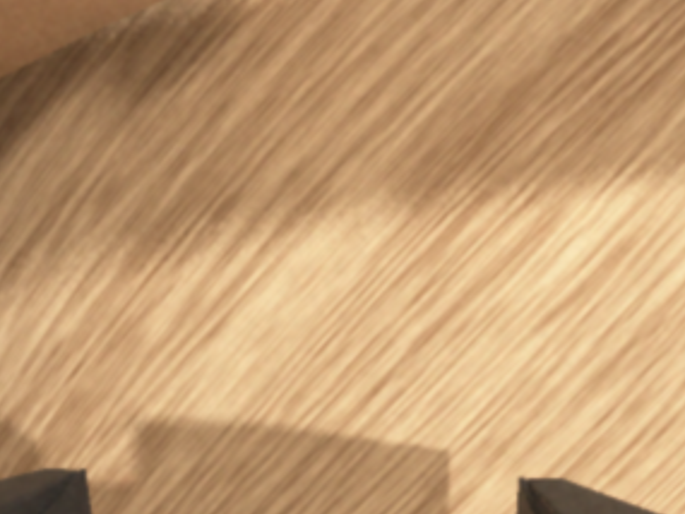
How far is the spot at [578, 186] from me, looking through this camera, in centimeters?

~16 centimeters

How far is the spot at [421, 392] from me, looking through this camera, in centimeters?

~17 centimeters

How far is the spot at [604, 243] from me, looking through this camera, in centimeters?

~16 centimeters

How far is the spot at [515, 263] from me, looking through this camera, in centimeters?

~17 centimeters

